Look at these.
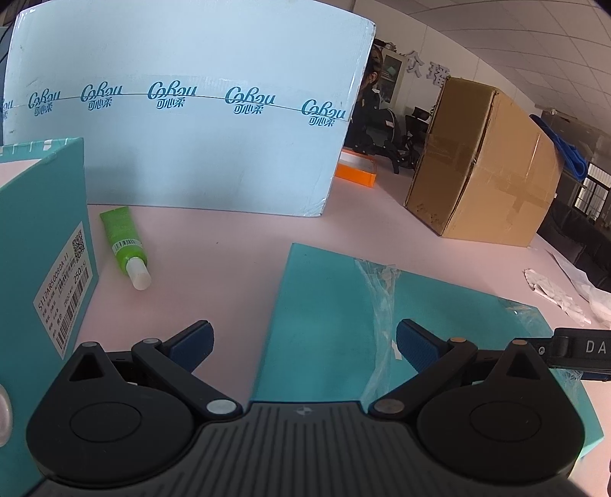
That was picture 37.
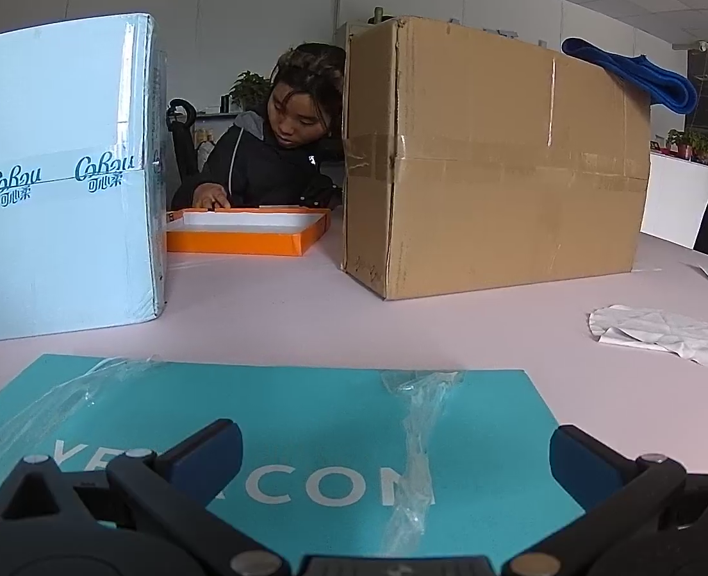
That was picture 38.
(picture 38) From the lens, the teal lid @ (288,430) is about 19.6 centimetres away.
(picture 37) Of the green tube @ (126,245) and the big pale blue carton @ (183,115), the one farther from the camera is the big pale blue carton.
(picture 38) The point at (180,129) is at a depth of 229.3 centimetres.
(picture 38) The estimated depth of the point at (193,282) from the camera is 49.2 centimetres.
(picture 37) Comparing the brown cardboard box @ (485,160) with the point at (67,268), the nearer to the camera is the point at (67,268).
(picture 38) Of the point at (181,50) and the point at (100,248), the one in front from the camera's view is the point at (100,248).
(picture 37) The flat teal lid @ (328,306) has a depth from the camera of 17.6 centimetres.
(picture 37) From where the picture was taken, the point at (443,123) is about 40.1 centimetres away.
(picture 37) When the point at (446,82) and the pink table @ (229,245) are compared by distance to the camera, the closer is the pink table @ (229,245).
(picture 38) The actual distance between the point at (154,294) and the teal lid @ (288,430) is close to 24.1 centimetres.
